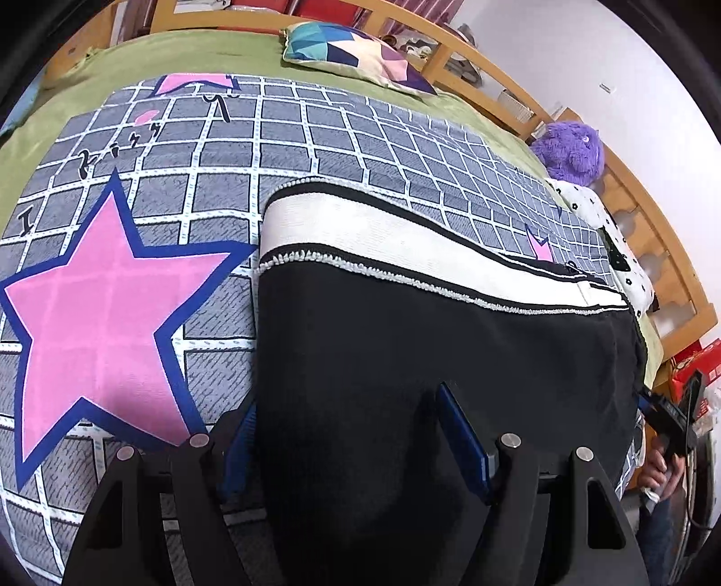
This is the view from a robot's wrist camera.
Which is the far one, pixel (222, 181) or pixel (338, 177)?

pixel (338, 177)

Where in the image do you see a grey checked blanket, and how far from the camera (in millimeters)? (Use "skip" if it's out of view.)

(316, 122), 210 millimetres

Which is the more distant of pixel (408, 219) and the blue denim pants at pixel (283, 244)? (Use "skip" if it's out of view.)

skip

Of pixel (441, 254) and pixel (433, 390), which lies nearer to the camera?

pixel (433, 390)

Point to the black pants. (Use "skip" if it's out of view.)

(406, 338)

